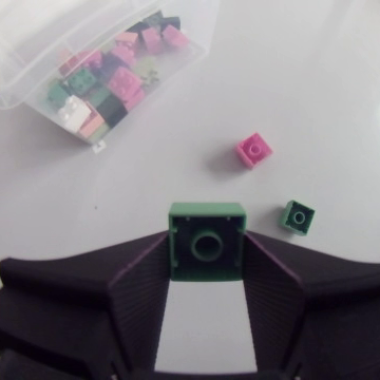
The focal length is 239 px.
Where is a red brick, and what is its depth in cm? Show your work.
Pixel: (253, 149)
Endpoints: (244, 139), (260, 160)
Size in the image = √((260 - 244)² + (160 - 139)²) = 26 px
Physical size ≈ 3.1 cm
Distance = focal length × physical size / size in the image = 239 × 3.1 / 26 = 28.5 cm
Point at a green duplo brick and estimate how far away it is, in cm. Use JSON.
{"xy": [208, 243], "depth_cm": 9.9}
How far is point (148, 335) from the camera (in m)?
0.065
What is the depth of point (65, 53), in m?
0.138
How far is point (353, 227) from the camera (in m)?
0.267
